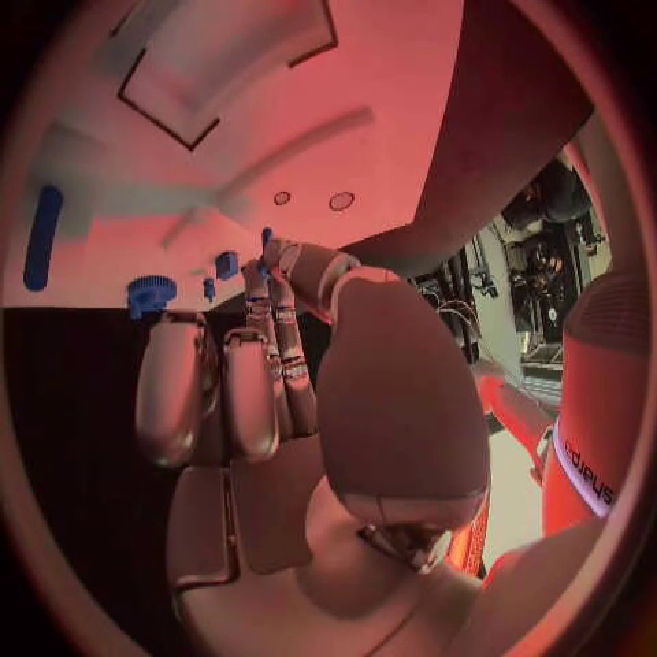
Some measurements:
1. Depth reading at point (356, 245)?
9.6 inches
2. Between point (368, 143) and point (441, 242), how much farther out is the latter?
9.1 inches
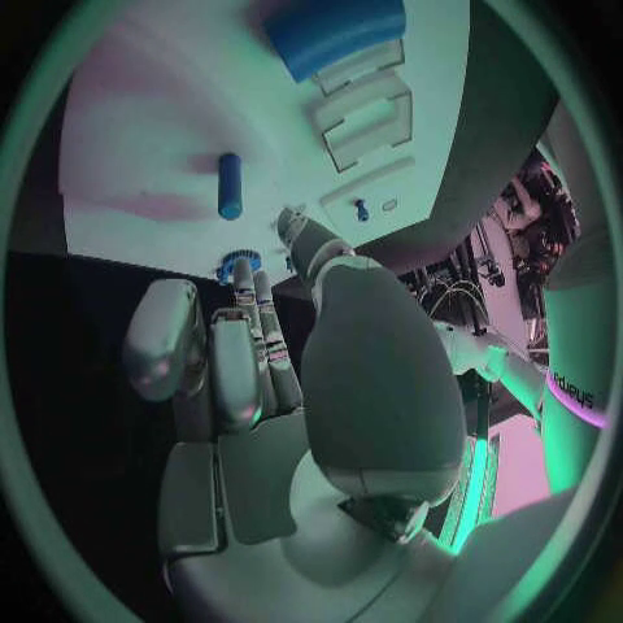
3. Depth reading at point (275, 271)?
13.4 inches
4. Between point (208, 253) and point (456, 214), how much farther out is the latter?
2.0 inches
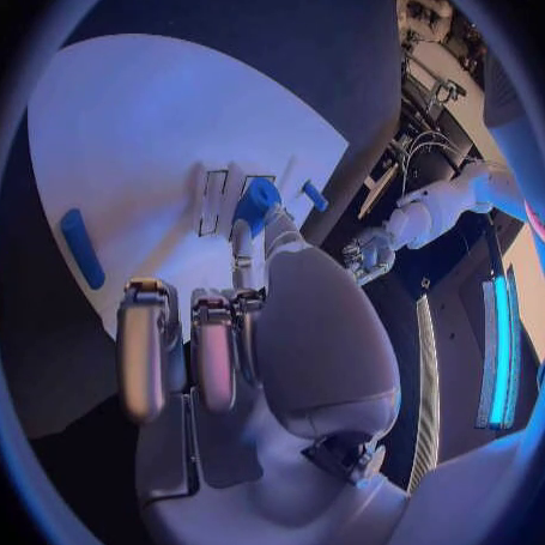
5. Depth reading at point (337, 117)?
7.4 inches
6. Between point (211, 162) and point (357, 170), how much farther out is the latter?
11.8 inches
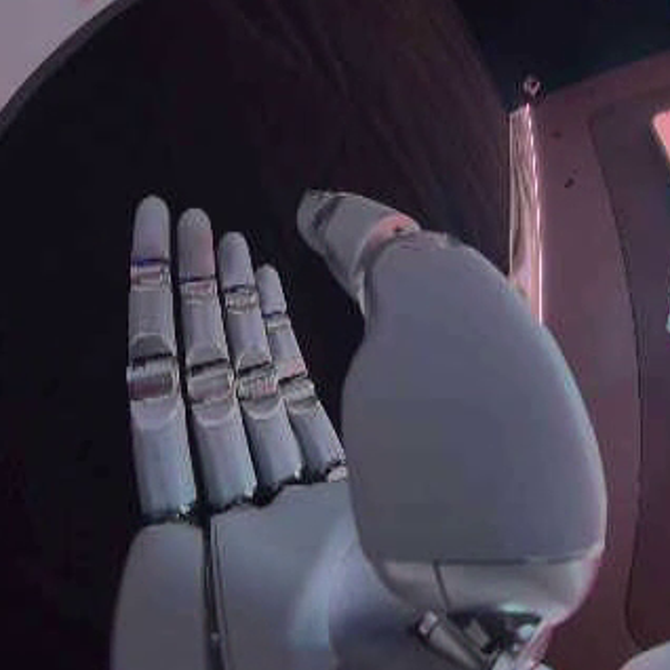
7. Depth reading at point (593, 314)?
51.7 inches
